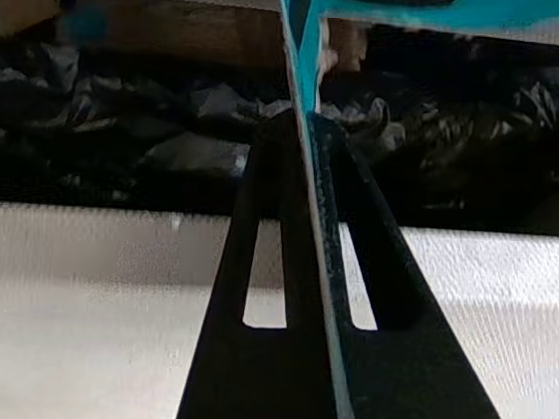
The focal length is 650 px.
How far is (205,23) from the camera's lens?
0.224 meters

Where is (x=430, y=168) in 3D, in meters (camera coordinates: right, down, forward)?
(0.056, -0.016, 0.247)

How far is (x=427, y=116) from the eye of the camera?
0.238 metres

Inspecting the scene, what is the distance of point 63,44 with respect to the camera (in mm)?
225

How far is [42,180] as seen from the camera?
9.67 inches

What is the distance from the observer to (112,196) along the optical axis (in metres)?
0.250

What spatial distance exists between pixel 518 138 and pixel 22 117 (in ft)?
0.610

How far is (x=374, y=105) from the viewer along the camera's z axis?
0.234 meters

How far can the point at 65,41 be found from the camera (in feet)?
0.741

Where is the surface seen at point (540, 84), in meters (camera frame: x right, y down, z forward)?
(0.101, -0.049, 0.256)

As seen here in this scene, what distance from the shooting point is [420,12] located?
0.570ft

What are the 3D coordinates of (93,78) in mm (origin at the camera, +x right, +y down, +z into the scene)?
(-66, -47, 223)

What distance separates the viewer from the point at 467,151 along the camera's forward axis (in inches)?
9.75
